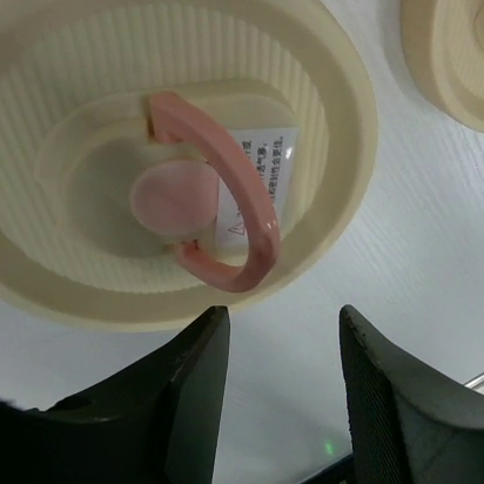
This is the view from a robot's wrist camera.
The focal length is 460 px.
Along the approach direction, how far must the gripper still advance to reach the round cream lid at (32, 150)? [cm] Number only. 0.6
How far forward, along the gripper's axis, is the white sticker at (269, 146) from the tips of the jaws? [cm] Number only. 1.7
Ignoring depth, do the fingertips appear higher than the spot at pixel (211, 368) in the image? yes
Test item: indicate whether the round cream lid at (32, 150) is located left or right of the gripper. left
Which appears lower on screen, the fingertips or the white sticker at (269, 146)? the fingertips
